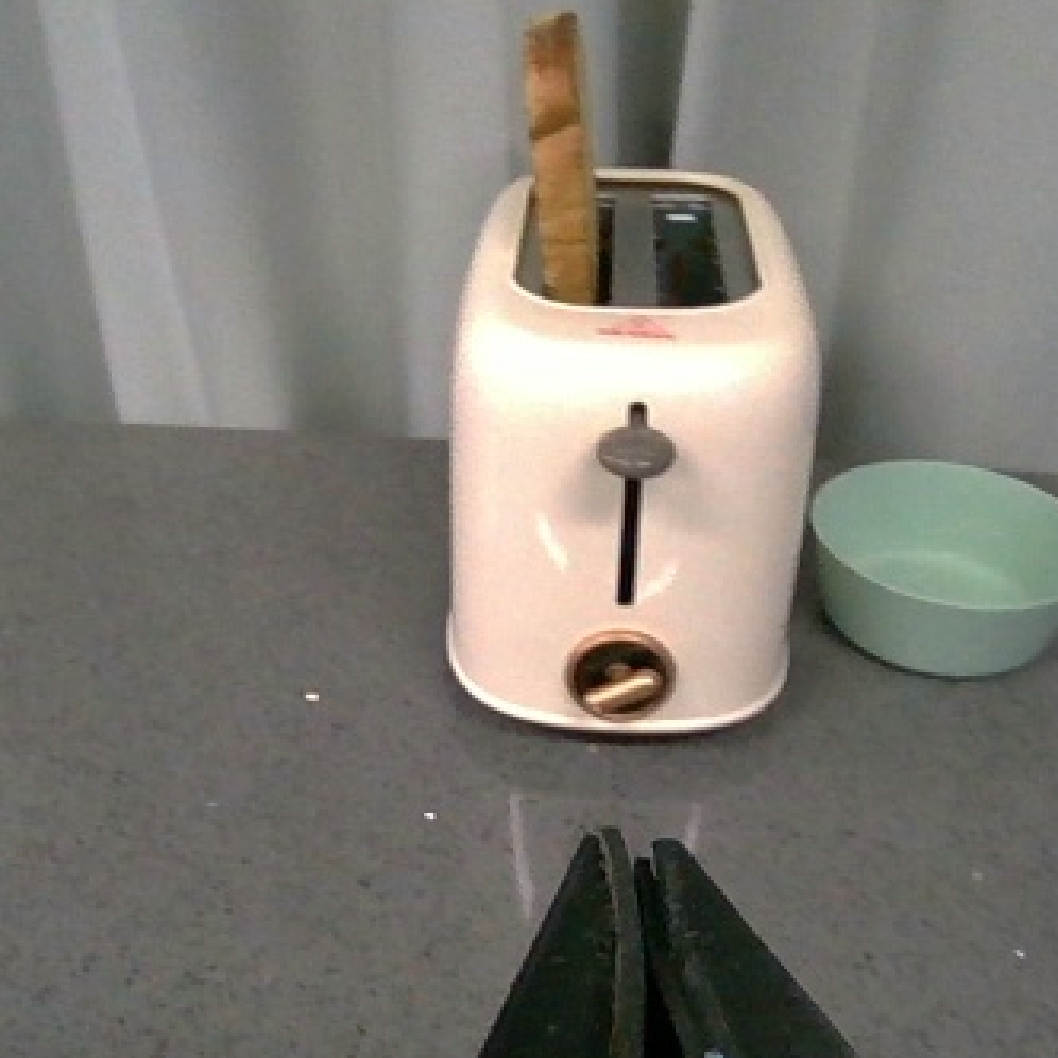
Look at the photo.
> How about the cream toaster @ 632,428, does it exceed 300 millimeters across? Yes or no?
No
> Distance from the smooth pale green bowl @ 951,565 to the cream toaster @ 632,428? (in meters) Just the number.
0.264
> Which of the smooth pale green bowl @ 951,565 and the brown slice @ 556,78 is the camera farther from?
smooth pale green bowl
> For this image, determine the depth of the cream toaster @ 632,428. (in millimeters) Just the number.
400
